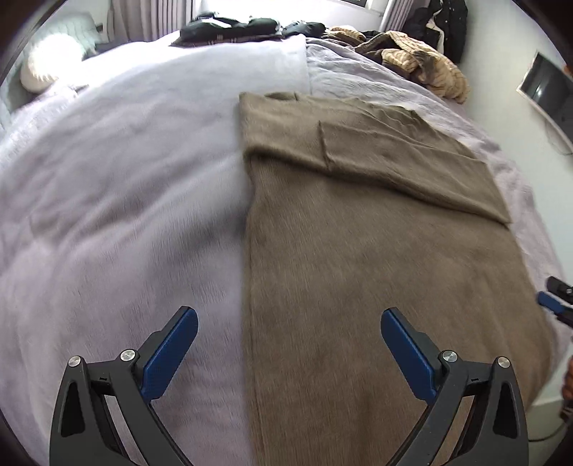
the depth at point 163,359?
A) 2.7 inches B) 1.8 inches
A
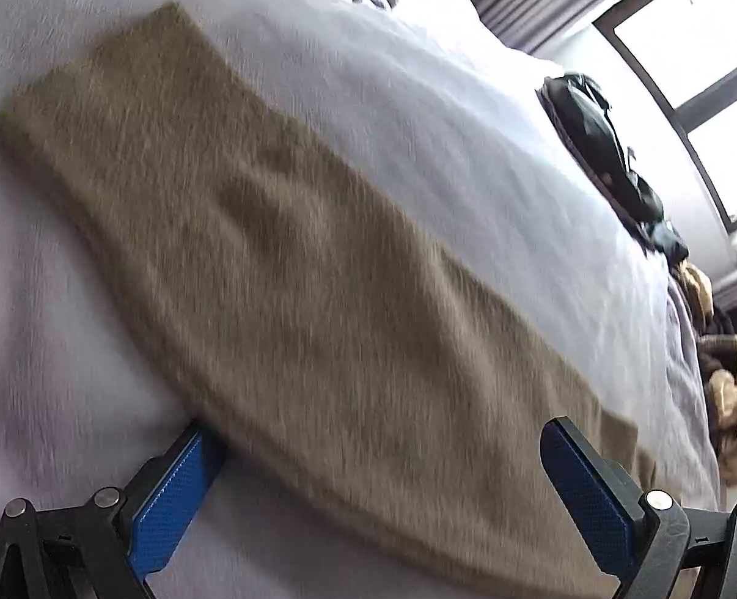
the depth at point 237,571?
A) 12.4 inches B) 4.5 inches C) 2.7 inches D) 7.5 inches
C
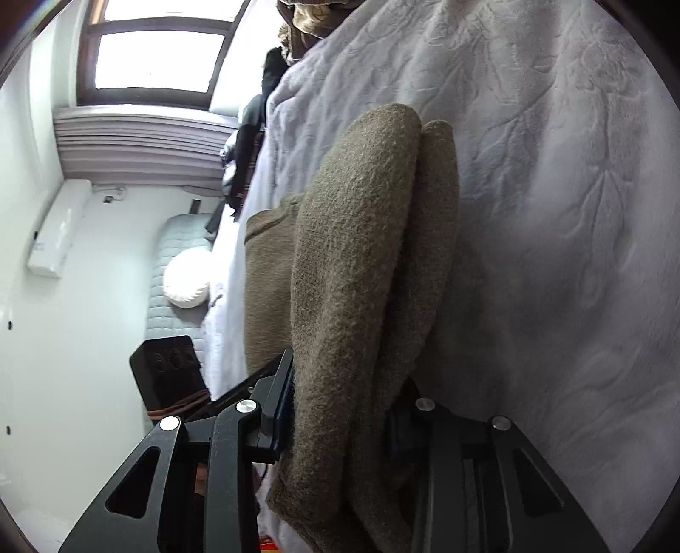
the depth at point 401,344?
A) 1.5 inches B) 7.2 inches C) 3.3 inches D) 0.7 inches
C
